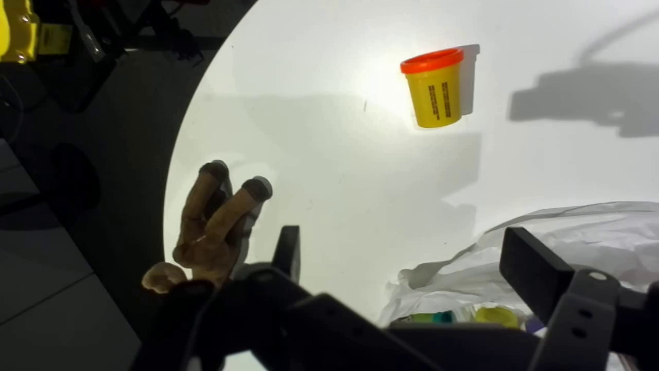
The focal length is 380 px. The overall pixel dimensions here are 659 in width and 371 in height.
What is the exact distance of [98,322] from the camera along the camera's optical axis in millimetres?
2016

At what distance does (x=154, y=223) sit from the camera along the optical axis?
1.748m

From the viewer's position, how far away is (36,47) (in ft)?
1.392

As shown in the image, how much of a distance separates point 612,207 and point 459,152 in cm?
12.8

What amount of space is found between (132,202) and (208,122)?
4.933ft

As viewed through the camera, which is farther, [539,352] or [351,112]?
[351,112]

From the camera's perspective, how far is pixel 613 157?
12.03 inches

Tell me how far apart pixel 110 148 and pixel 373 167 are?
1642 millimetres

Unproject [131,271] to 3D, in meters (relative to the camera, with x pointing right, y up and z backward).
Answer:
(-1.042, -0.436, -1.972)

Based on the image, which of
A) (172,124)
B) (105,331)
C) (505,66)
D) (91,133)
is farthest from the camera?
(105,331)

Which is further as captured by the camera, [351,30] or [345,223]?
[345,223]

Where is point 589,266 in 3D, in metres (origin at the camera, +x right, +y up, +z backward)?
(0.200, -0.060, -0.293)

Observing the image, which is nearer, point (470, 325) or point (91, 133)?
point (470, 325)

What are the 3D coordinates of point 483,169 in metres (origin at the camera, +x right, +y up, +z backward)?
(0.142, 0.017, -0.351)

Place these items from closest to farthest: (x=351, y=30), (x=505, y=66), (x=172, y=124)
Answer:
(x=505, y=66), (x=351, y=30), (x=172, y=124)

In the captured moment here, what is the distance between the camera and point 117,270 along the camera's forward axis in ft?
6.637

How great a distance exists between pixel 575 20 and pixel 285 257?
29.3 cm

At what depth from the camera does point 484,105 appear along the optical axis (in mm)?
332

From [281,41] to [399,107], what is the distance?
0.142 metres

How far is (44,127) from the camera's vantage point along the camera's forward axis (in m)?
1.834

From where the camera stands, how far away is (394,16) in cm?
33.6

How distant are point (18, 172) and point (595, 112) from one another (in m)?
2.509

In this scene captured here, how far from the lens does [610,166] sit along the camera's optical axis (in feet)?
1.012
